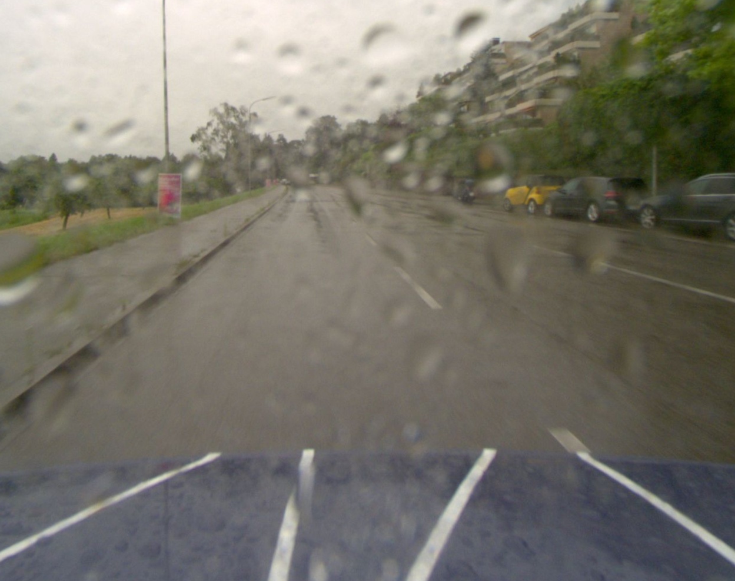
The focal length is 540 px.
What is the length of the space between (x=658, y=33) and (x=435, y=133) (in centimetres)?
3337

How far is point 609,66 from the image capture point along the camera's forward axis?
82.7 ft

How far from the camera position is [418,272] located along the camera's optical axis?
30.3 feet

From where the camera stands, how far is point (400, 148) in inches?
2652

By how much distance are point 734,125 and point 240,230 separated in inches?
664

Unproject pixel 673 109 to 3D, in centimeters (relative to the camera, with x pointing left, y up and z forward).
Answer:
(-1056, 635, 1903)

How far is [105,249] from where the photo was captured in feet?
36.2

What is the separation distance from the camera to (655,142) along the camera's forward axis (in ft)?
65.4

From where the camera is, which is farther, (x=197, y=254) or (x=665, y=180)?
(x=665, y=180)

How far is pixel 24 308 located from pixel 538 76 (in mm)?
56561

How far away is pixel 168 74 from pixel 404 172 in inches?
1643

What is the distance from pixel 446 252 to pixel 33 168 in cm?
8074

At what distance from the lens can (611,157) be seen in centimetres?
2226

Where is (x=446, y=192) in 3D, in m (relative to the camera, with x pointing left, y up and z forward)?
(-5.69, 7.28, 39.78)

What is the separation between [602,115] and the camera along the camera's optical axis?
70.1 ft

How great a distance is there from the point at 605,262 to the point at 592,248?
166 cm

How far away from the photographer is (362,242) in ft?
43.7

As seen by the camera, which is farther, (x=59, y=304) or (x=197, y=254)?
(x=197, y=254)

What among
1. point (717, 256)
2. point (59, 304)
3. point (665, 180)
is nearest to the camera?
point (59, 304)

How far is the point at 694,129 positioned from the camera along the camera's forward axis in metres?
19.3

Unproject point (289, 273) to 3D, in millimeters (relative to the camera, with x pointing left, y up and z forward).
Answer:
(1396, 300, 9354)

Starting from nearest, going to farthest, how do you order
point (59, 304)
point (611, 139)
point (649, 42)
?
point (59, 304) → point (649, 42) → point (611, 139)
